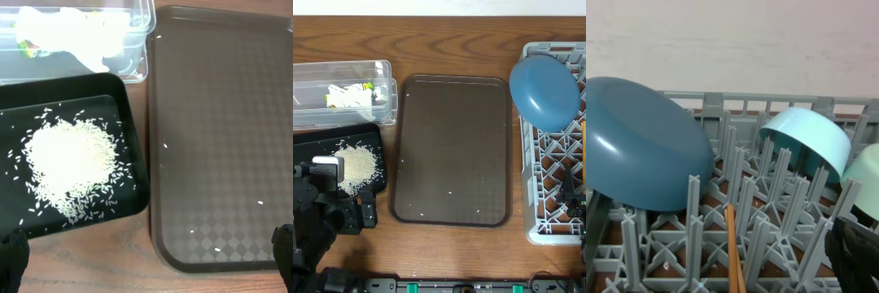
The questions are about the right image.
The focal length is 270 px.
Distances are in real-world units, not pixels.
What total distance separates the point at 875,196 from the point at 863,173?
0.03 meters

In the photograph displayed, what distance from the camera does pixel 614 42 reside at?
1.635ft

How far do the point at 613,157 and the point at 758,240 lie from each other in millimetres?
141

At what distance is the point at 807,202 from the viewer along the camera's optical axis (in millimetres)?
359

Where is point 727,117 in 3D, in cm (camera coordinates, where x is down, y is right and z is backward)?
(-4.4, -0.8, -40.4)

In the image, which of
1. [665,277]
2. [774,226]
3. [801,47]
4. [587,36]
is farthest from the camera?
[801,47]

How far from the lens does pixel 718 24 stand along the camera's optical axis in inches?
20.39

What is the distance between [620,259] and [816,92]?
533 mm

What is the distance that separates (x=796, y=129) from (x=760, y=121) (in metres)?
0.12

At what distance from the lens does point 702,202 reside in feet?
1.11

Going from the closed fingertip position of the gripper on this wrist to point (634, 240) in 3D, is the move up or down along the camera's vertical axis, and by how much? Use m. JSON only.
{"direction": "down", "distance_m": 0.040}

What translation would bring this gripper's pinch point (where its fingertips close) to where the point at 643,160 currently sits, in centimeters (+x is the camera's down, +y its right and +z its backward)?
(-2.2, -6.5, -13.3)

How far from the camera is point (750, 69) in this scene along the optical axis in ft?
1.88

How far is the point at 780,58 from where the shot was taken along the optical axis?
0.57 m

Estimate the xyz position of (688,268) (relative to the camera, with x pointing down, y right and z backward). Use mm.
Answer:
(107, -38, -227)

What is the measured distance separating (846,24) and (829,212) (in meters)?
0.40

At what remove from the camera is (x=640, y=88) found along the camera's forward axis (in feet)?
1.02

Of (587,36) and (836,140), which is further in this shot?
(587,36)

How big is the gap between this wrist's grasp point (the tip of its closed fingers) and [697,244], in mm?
130

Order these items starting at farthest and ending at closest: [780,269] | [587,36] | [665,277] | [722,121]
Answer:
[587,36] → [722,121] → [780,269] → [665,277]

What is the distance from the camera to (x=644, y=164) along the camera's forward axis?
0.745 ft

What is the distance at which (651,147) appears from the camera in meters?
0.24

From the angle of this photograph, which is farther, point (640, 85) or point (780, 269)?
point (640, 85)

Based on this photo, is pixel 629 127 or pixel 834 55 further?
pixel 834 55

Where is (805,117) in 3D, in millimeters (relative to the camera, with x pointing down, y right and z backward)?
(-35, 85, -332)

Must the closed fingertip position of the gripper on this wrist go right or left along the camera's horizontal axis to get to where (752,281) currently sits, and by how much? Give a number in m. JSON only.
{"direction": "right", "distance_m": 0.032}

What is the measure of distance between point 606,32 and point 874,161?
1.639ft
